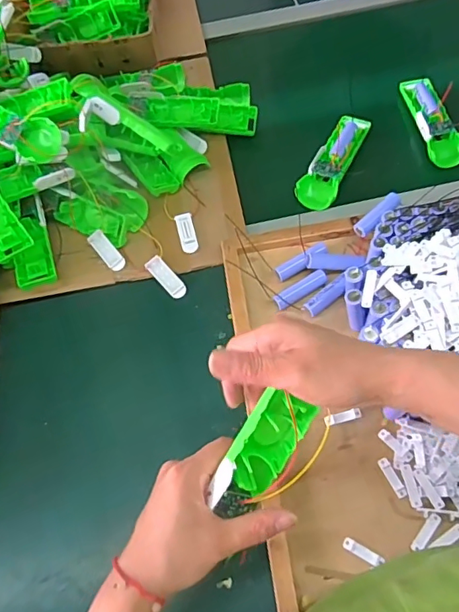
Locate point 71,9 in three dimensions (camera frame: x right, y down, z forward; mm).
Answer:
(-236, -445, 729)

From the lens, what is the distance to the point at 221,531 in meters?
0.341

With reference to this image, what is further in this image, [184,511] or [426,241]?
[426,241]

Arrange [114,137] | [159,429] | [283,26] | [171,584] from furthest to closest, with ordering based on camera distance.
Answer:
1. [283,26]
2. [114,137]
3. [159,429]
4. [171,584]

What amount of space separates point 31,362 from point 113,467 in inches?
6.04

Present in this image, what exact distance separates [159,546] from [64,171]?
1.449 feet

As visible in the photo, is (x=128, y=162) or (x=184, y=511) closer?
(x=184, y=511)

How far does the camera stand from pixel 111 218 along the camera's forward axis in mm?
616

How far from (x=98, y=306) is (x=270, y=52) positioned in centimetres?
71.5

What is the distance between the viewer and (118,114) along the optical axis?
1.989 feet

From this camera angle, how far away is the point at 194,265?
599 mm

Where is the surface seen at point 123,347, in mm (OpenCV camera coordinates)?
(-121, 45, 575)

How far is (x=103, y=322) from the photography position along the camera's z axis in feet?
1.915

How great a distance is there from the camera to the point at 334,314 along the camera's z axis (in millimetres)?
545

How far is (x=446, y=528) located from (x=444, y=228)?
286 mm

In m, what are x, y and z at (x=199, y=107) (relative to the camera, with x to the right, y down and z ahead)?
(-0.040, -0.271, 0.659)

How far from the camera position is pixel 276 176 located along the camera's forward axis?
44.79 inches

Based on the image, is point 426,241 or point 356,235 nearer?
point 426,241

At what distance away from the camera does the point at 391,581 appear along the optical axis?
0.337 metres

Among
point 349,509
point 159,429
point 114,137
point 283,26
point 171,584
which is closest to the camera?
point 171,584

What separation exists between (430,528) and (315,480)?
10.8 centimetres

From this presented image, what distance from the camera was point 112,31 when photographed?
733 mm

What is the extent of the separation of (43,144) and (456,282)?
483 mm
